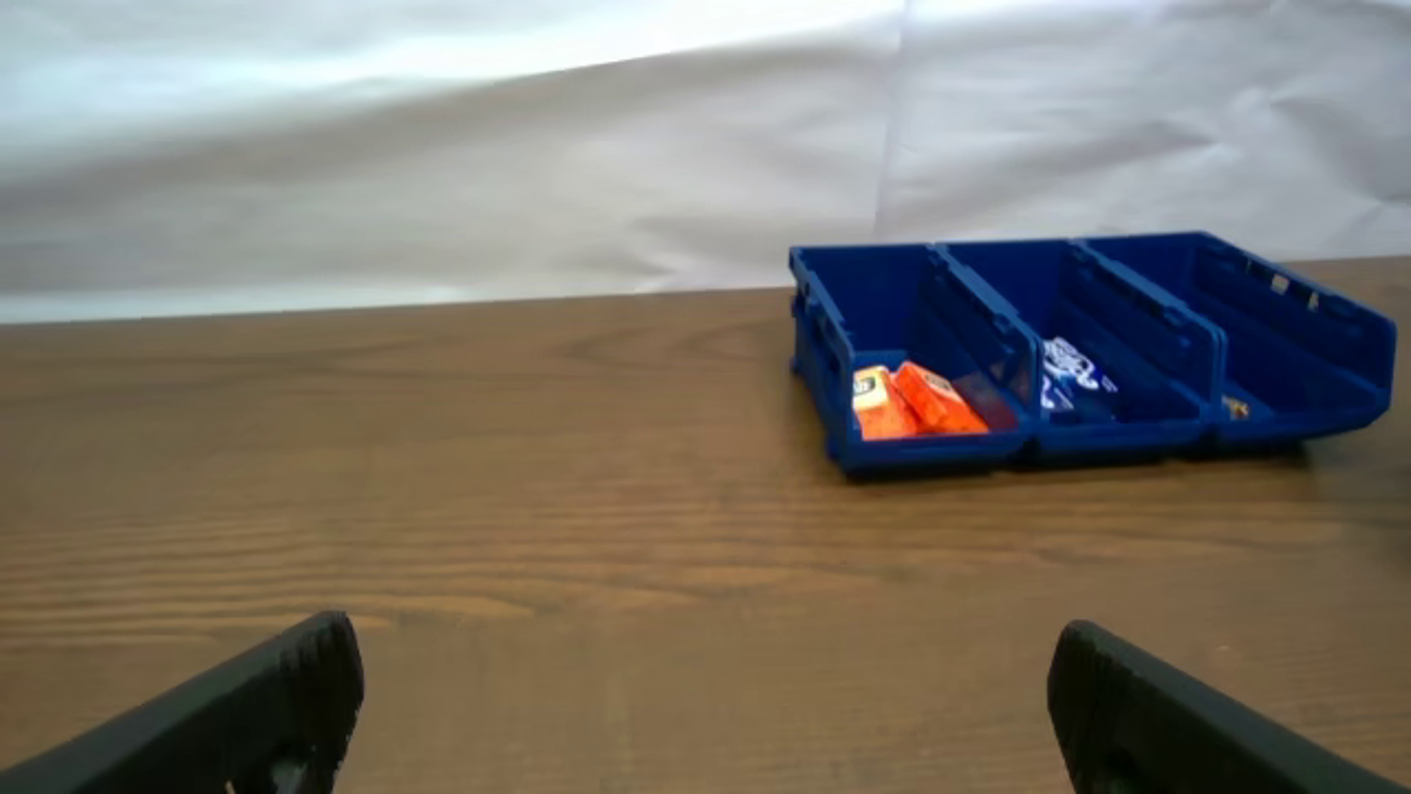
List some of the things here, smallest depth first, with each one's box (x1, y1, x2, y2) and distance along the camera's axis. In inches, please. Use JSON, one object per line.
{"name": "orange snack packet", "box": [893, 362, 988, 432], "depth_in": 15.3}
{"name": "orange snack packet", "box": [853, 366, 919, 441], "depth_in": 15.4}
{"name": "blue plastic bin", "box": [937, 240, 1224, 459], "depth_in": 15.6}
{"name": "blue plastic bin", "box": [1083, 232, 1396, 448], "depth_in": 15.8}
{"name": "blue snack packet", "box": [1041, 337, 1118, 423], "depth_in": 16.5}
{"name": "blue plastic bin", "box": [791, 245, 1034, 472], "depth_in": 19.2}

